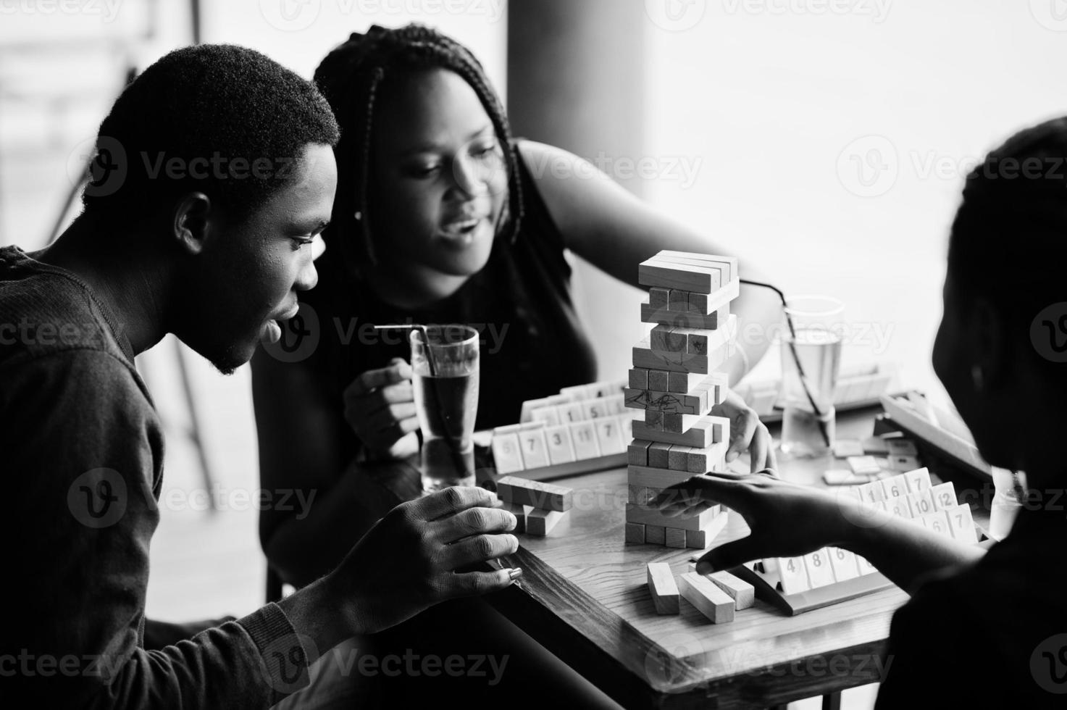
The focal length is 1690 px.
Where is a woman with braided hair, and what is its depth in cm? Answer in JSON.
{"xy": [440, 266], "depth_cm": 173.2}
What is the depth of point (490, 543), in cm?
131.3
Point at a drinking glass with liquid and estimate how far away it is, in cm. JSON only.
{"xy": [445, 401], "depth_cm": 150.1}
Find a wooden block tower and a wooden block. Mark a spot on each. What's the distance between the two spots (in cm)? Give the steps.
Wooden block tower: pixel (679, 392), depth ≈ 135.6 cm
Wooden block: pixel (690, 435), depth ≈ 136.2 cm
Difference across the image ≈ 3.6 cm
Depth difference = 136.2 - 135.6 = 0.6 cm
Straight-line distance = √(difference across the image² + depth difference²) = √(3.6² + 0.6²) = 3.6 cm
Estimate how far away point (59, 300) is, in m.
1.23
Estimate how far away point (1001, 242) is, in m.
1.14
